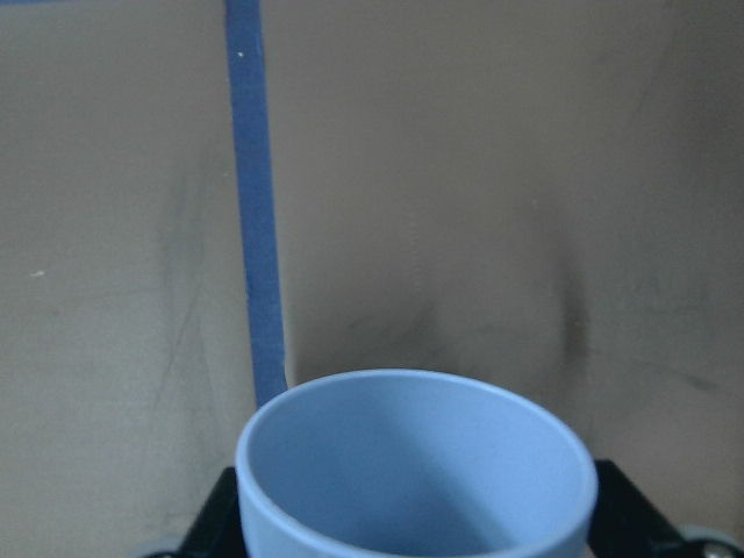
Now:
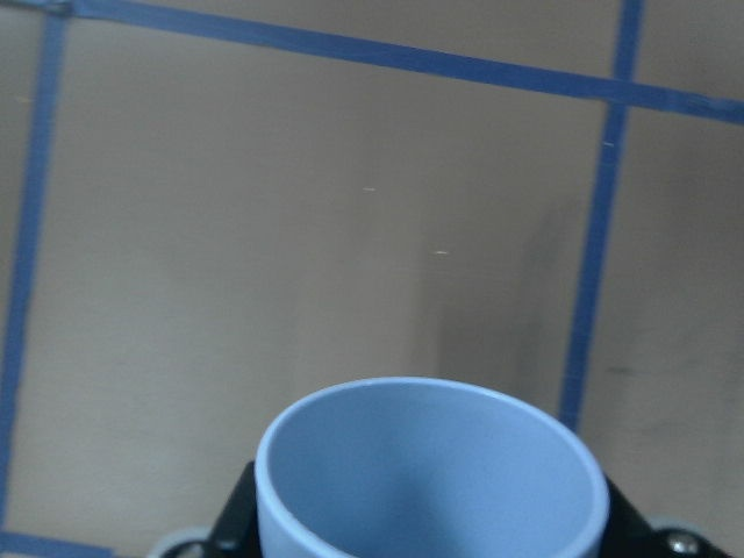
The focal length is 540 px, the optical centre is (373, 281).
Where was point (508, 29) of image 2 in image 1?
out of view
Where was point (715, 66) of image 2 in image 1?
out of view
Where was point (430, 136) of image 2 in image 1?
out of view
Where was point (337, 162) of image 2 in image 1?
out of view
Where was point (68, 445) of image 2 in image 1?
out of view
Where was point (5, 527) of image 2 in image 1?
out of view
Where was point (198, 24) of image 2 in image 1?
out of view
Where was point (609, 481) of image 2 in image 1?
on the gripper
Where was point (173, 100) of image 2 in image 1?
out of view
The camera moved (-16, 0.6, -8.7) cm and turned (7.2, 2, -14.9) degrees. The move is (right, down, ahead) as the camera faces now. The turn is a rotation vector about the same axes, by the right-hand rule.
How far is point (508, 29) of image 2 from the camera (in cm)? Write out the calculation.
Match in image 1: out of view, so can't triangulate
Depth by eye ≈ 24.1 cm
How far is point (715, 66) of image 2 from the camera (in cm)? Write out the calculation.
Match in image 1: out of view, so can't triangulate
Depth by eye ≈ 24.2 cm
